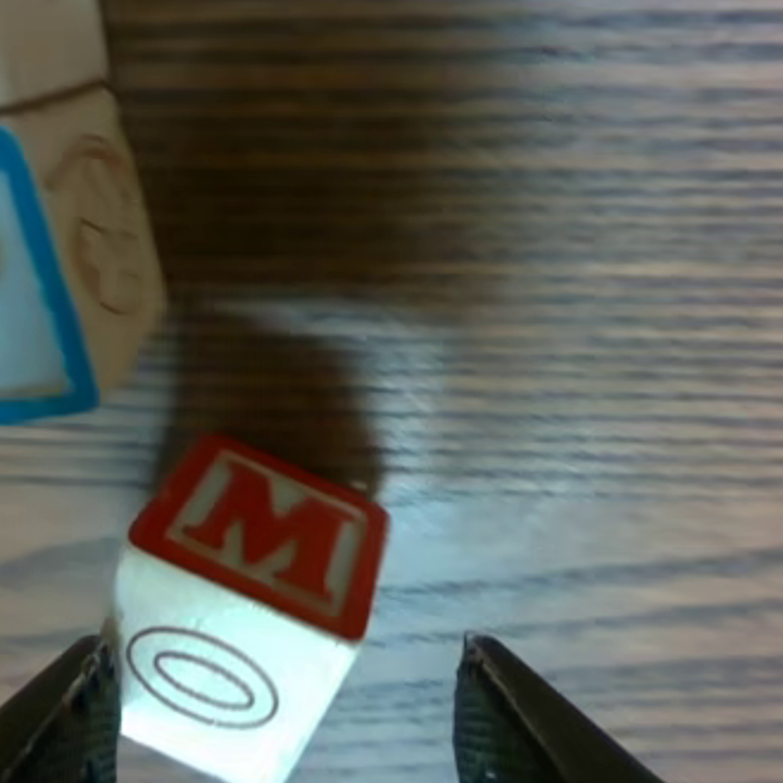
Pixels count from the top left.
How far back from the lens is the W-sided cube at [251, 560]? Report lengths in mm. I'd say 93mm.
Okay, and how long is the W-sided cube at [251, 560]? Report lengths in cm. Looks like 4.1cm.
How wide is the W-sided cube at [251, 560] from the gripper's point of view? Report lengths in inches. Roughly 1.1in.
